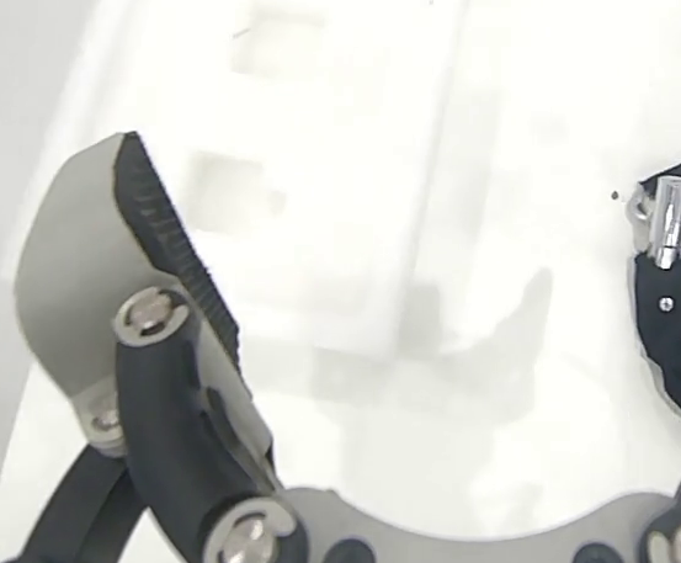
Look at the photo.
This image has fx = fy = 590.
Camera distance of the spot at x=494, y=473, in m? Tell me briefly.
In this image, the depth of the spot at x=494, y=473 is roughly 0.320m.
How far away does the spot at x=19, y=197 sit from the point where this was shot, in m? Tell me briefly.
The spot at x=19, y=197 lies at roughly 1.049m from the camera.
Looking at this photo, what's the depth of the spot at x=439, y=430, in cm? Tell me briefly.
The spot at x=439, y=430 sits 32.7cm from the camera.
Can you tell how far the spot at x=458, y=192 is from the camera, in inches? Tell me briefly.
Measured from the camera, the spot at x=458, y=192 is 13.1in away.
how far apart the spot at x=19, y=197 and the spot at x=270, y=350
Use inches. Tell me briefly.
The distance from the spot at x=19, y=197 to the spot at x=270, y=350 is 34.1in.
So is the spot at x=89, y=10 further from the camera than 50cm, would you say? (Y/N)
Y.
